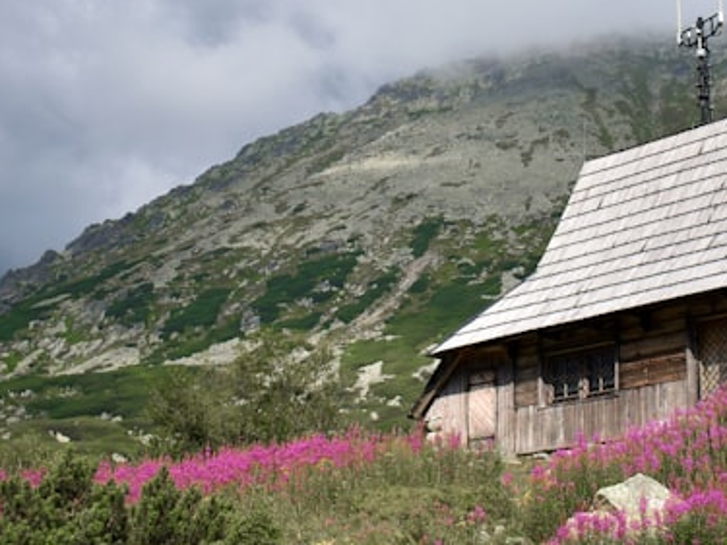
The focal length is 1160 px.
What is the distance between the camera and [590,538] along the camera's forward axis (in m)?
13.0

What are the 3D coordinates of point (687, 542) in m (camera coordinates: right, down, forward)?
(3.51, 2.90, 12.55)

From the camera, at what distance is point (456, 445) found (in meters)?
20.3

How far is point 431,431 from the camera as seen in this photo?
26.9 meters

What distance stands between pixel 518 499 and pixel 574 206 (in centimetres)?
1391

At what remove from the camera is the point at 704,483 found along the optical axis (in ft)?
48.2

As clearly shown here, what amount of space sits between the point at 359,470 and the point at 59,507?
20.2 feet

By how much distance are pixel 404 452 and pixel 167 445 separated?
9.98 metres

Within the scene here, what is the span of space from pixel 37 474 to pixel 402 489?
5.03m

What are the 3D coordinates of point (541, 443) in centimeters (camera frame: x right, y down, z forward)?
(391, 368, 2532)

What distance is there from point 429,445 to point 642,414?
17.8ft

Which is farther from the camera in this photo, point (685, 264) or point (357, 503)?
point (685, 264)

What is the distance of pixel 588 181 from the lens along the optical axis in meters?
29.8

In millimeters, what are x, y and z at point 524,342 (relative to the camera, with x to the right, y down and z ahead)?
(3669, 1560, 26212)

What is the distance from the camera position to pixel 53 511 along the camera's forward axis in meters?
12.8

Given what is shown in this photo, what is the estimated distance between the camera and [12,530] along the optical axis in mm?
11778

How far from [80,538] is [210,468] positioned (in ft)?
22.3

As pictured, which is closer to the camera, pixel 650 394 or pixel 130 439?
pixel 650 394

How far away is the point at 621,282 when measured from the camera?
2446cm

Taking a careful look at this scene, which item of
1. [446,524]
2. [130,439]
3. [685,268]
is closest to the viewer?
[446,524]

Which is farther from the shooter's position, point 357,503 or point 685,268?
point 685,268

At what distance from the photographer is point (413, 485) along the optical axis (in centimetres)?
1789

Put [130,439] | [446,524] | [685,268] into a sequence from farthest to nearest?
[130,439], [685,268], [446,524]
